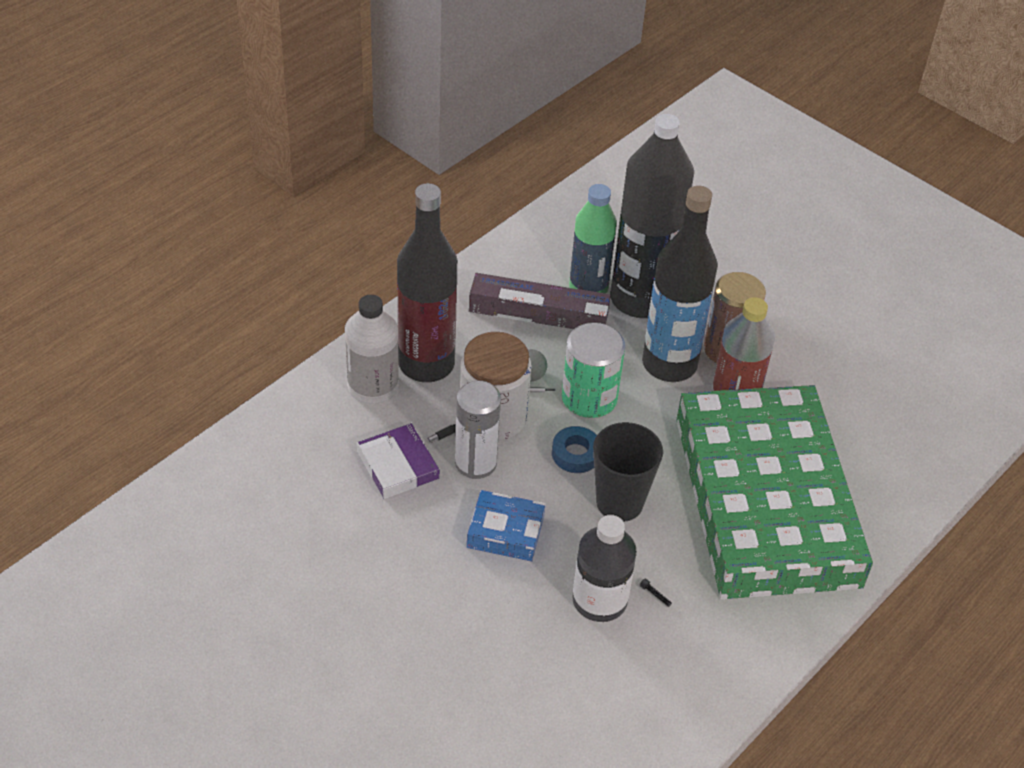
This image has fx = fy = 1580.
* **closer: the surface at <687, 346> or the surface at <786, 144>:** surface at <687, 346>
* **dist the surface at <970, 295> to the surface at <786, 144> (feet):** 1.3
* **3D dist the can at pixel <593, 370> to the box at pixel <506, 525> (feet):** 0.8
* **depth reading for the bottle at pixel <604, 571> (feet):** 5.8
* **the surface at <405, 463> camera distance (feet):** 6.5
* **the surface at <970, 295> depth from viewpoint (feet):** 7.4
